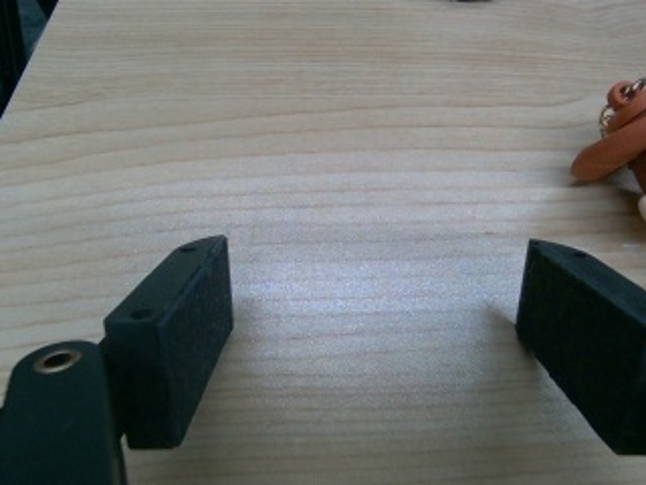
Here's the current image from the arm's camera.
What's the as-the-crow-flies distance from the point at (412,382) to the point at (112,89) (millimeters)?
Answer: 130 millimeters
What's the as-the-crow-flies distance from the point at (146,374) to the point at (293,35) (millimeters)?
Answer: 134 millimeters
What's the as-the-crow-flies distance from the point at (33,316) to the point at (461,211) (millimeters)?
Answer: 111 millimeters
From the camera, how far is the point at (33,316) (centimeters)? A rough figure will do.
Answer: 11 centimeters
